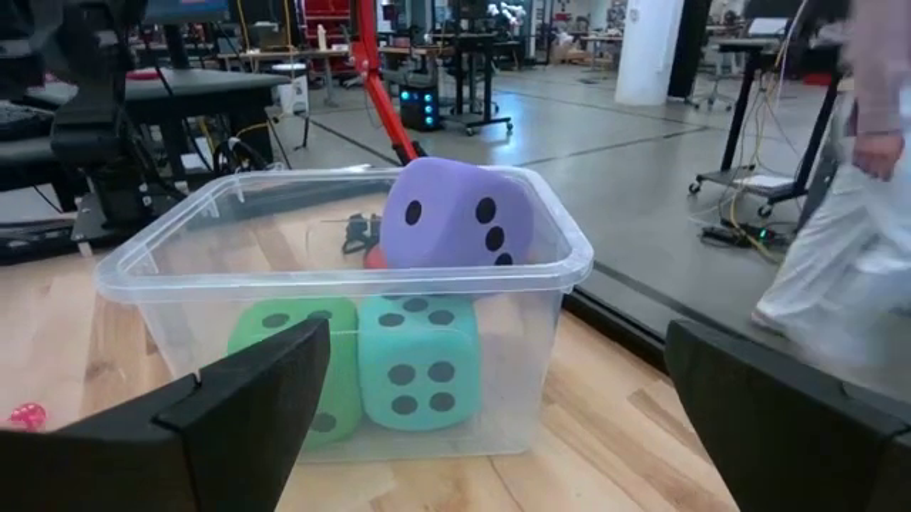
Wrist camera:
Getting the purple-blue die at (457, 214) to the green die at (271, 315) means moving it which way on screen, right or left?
left
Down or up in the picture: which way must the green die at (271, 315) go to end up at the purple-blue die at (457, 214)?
up
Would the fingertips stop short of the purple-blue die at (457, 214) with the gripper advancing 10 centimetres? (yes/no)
yes
